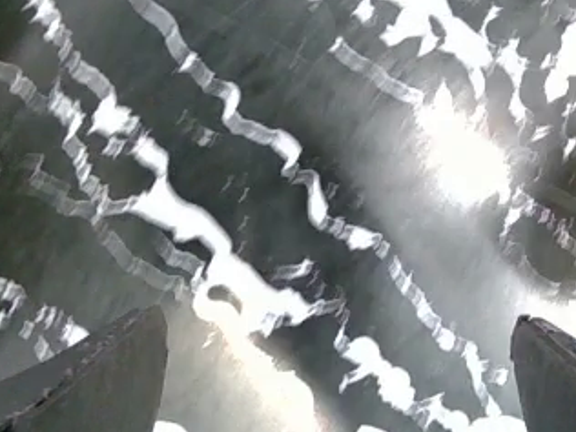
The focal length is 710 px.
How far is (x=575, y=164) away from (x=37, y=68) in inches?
6.60

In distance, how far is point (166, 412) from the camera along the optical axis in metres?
0.235

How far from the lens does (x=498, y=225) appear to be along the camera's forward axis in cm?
22.4

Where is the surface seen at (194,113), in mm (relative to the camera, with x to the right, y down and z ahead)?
(-28, -31, 220)

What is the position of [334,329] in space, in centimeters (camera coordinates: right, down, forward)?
(1.5, 3.7, 23.0)

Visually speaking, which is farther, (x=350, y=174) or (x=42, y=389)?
(x=350, y=174)

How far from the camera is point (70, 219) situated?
0.739 ft

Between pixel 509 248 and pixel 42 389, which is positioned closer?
pixel 42 389

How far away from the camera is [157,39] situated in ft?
0.711

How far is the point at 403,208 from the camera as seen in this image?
22.3 cm

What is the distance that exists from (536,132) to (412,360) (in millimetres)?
84

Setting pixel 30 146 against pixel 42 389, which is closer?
pixel 42 389

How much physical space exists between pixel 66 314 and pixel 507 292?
142 mm

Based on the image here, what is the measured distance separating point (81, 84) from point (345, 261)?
9.6cm

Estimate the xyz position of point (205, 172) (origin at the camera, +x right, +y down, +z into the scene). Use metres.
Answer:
(-0.025, -0.013, 0.222)

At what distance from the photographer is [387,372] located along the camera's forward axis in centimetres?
23.2

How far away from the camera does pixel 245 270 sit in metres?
0.227

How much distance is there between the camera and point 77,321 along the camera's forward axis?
9.07 inches

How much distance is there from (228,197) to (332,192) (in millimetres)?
32

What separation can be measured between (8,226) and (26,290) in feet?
0.068

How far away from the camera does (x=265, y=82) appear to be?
0.715 ft
